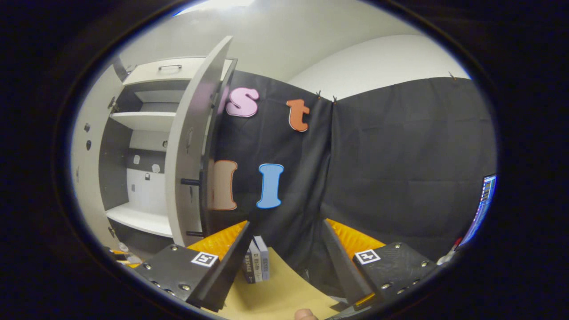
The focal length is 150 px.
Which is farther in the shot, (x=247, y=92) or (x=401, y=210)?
(x=247, y=92)

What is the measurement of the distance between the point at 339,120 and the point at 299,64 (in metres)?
1.563

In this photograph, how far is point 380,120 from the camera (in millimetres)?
661

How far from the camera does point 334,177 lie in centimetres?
88.2

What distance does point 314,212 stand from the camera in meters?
0.956

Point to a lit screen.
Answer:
(482,209)

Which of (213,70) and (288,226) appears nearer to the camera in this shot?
(213,70)

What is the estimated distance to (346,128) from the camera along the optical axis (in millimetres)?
866

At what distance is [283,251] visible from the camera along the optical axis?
0.877m

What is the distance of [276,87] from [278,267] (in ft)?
4.407

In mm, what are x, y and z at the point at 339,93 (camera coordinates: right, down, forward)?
(518, -758, 1156)

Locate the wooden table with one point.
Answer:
(275, 293)

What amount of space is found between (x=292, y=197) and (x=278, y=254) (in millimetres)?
529

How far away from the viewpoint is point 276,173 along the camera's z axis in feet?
2.857

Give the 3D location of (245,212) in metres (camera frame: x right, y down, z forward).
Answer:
(-0.244, 0.340, 0.790)

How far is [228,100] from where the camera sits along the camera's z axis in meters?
0.748

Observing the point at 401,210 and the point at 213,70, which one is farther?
the point at 401,210

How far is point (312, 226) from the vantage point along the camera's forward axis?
0.976 meters

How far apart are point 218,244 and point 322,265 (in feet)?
3.987
